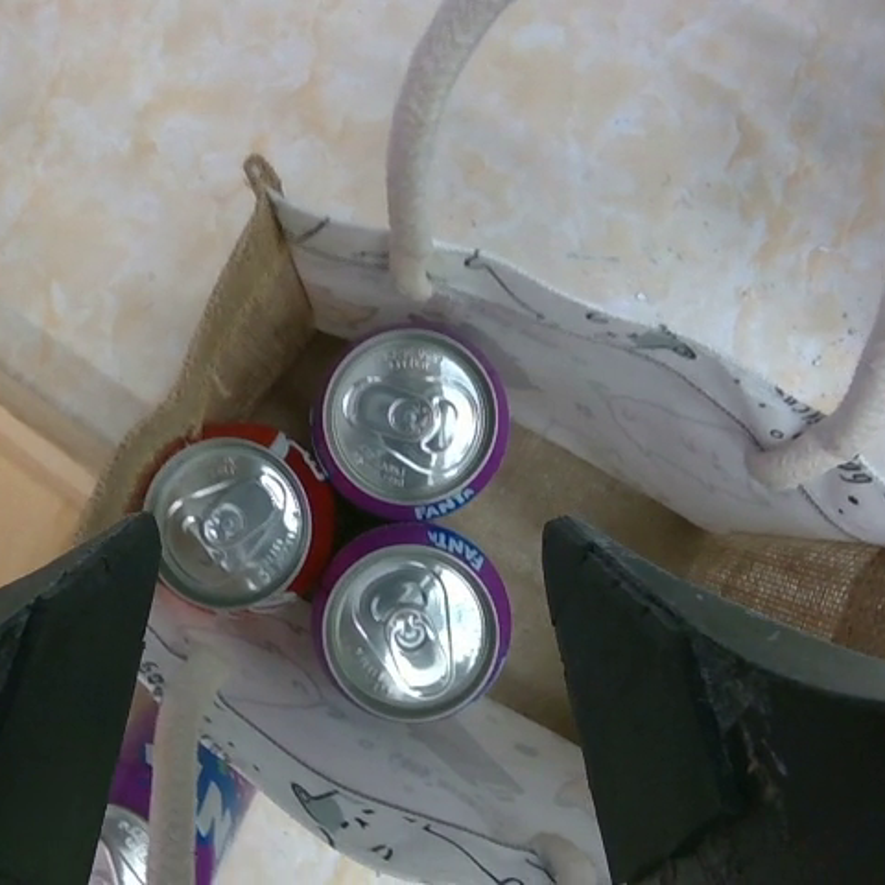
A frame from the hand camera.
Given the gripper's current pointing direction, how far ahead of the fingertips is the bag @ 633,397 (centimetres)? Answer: approx. 8.8 centimetres
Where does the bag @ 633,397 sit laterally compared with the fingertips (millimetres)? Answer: right by 95 millimetres
